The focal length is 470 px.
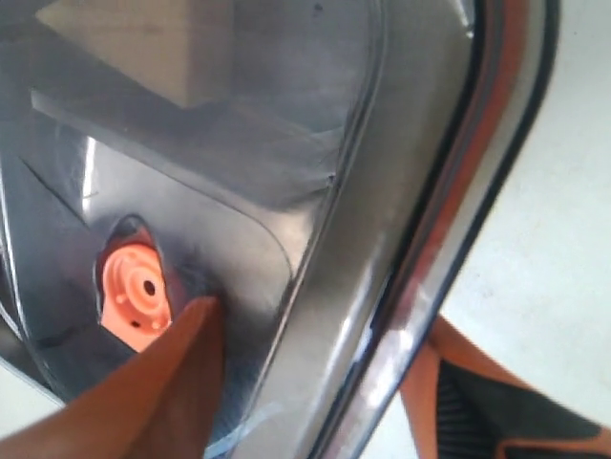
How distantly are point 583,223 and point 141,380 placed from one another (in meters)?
0.146

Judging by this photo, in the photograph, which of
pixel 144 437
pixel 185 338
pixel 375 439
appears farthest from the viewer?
pixel 375 439

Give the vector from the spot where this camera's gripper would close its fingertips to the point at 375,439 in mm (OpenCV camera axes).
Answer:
(33, 81, 112)

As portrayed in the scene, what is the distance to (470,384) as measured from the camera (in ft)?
0.255

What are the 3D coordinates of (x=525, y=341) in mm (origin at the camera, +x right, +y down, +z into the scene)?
(85, 51, 182)

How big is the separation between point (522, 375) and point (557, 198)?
0.075 m

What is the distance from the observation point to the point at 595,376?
0.177 metres

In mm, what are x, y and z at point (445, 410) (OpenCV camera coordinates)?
(25, 36, 84)

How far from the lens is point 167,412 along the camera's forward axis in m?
0.076

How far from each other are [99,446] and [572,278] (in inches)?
6.31

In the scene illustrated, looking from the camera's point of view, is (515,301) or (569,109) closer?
(569,109)

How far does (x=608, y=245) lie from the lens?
0.158 meters

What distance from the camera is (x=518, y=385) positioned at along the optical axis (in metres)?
0.078

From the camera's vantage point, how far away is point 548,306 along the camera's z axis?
173mm

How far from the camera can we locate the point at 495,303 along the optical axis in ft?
0.593

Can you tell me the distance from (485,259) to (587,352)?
50mm

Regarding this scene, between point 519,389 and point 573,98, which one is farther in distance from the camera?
point 573,98

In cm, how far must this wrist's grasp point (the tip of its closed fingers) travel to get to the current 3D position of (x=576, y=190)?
10.1

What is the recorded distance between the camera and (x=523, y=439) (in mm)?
62

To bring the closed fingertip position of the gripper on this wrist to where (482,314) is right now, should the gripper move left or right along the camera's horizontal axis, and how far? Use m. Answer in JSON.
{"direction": "right", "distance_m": 0.068}

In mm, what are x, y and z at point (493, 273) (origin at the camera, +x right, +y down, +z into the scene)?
(70, 25, 176)

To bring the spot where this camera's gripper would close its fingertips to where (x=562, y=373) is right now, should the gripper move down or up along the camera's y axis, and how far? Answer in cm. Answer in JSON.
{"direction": "down", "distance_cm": 3.1}

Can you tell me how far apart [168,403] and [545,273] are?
0.468ft

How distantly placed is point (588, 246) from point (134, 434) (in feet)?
0.506

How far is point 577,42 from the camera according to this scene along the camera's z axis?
0.140 m

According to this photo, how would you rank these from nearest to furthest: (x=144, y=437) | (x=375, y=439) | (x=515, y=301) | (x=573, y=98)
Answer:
(x=144, y=437), (x=573, y=98), (x=515, y=301), (x=375, y=439)

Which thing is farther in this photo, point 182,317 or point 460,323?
point 460,323
